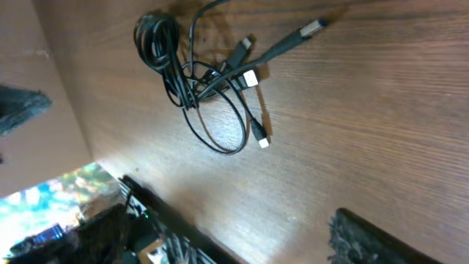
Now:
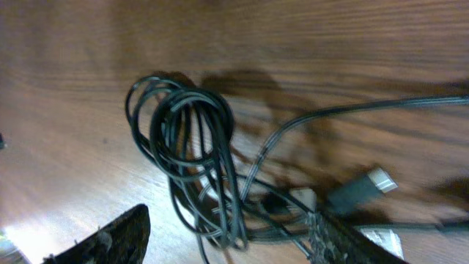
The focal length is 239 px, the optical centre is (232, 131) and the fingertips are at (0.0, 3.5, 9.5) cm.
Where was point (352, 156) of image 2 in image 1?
[236, 35]
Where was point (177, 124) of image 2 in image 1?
[158, 40]
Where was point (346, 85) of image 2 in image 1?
out of view
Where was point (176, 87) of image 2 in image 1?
[154, 18]
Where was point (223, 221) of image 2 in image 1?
[178, 87]
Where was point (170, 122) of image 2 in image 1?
[155, 41]
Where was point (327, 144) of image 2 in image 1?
[226, 31]
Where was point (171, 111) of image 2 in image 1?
[154, 32]
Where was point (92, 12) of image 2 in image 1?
out of view
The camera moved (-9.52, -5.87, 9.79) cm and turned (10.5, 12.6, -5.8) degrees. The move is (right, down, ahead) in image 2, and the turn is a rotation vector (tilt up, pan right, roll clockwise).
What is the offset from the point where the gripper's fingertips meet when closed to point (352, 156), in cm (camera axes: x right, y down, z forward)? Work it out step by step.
In image 1: (236, 35)
Lens distortion: small
With the camera's turn undone = (236, 35) rotated by (-10.5, -12.6, 5.8) degrees = (191, 80)
Shift in x = 191 − 352 = -161 px
Pixels from centre = 191 − 232 = -41 px
Depth = (focal length × move right − pixels from centre × move ahead) / shift = (239 × (-9.52) − (-41) × 9.79) / (-161) = (-2275.28 − (-401.39)) / (-161) = -1873.89 / (-161) = 11.6 cm
Right of the camera = (x − centre x) × depth / focal length = (352 − 232) × 11.6 / 239 = 5.8 cm
Down from the camera = (y − centre y) × depth / focal length = (156 − 131) × 11.6 / 239 = 1.2 cm
From the fingertips = (right, down, depth) − fingertips = (5.8, 1.2, 11.6) − (0.0, 3.5, 9.5) = (5.8, -2.3, 2.1) cm
If I closed now, would that point be between the fingertips? no
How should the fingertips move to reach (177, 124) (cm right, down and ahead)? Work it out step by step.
In image 1: (158, 40)
Lens distortion: small
With the camera's turn undone = (158, 40) rotated by (-10.5, -12.6, 5.8) degrees = (110, 72)
Shift in x = 110 − 177 = -67 px
Pixels from centre = 110 − 232 = -122 px
Depth = (focal length × move right − pixels from centre × move ahead) / shift = (239 × (-9.52) − (-122) × 9.79) / (-67) = (-2275.28 − (-1194.38)) / (-67) = -1080.9 / (-67) = 16.1 cm
Right of the camera = (x − centre x) × depth / focal length = (177 − 232) × 16.1 / 239 = -3.7 cm
Down from the camera = (y − centre y) × depth / focal length = (124 − 131) × 16.1 / 239 = -0.5 cm
From the fingertips = (right, down, depth) − fingertips = (-3.7, -0.5, 16.1) − (0.0, 3.5, 9.5) = (-3.7, -4.0, 6.6) cm
If I closed now, would that point be between the fingertips? no
